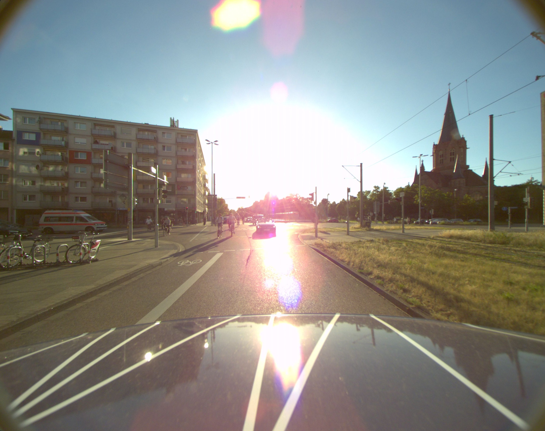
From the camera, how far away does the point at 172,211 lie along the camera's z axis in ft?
144

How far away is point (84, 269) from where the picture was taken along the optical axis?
20.6 ft

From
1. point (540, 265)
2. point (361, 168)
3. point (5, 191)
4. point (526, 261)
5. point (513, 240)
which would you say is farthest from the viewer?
point (5, 191)

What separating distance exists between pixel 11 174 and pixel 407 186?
110237 millimetres

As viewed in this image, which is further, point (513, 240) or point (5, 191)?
point (5, 191)

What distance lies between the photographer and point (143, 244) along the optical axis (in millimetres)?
12530

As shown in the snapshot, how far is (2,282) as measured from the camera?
5.05 m

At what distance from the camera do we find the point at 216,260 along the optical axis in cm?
759

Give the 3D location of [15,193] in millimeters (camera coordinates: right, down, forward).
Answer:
(-46303, -4296, 34324)

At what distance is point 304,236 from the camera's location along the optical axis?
14.7 meters

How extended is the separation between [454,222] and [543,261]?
48.0 m

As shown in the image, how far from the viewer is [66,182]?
36624mm

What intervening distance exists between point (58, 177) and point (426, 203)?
95.6 metres

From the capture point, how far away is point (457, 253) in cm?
780

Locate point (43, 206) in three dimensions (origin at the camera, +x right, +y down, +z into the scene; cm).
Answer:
(-4189, -198, 3480)

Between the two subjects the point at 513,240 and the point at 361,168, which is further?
the point at 361,168

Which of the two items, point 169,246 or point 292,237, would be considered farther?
point 292,237

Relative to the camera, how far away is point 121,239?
15.9m

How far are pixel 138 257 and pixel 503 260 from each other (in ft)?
45.7

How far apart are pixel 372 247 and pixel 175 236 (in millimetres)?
15857

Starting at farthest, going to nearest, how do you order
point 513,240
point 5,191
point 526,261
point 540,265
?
point 5,191
point 513,240
point 526,261
point 540,265

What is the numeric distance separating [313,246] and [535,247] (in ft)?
33.0

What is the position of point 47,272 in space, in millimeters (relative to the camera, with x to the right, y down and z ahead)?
(-7197, 1732, 6096)
